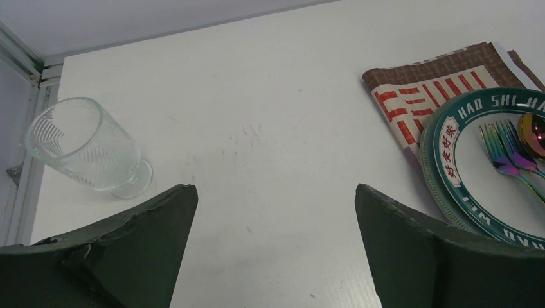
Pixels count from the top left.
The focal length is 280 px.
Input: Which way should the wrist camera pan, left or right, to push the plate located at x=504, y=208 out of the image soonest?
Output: left
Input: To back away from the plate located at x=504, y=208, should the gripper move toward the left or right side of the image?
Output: left
